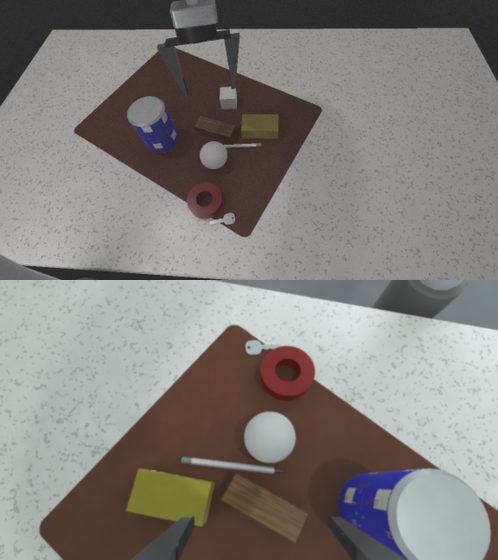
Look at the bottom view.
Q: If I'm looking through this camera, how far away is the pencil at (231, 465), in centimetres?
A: I'd estimate 28.4 centimetres.
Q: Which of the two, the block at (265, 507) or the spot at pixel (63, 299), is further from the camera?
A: I think the spot at pixel (63, 299).
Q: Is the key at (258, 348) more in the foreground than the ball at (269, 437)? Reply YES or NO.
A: NO.
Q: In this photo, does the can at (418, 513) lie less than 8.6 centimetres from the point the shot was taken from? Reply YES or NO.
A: NO.
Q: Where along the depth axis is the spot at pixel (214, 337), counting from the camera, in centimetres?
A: Approximately 33.5 centimetres.
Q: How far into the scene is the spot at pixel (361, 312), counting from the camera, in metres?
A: The depth is 0.346 metres.
